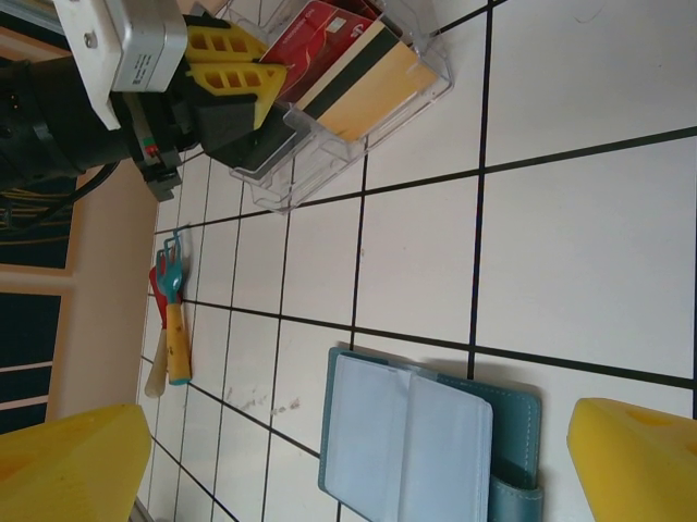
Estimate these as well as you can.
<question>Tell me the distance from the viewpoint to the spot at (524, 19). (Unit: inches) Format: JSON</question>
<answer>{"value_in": 9.2}</answer>
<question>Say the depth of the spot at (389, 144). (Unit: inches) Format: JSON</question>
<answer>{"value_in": 11.9}</answer>
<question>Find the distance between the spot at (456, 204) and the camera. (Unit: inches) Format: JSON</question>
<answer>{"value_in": 10.0}</answer>
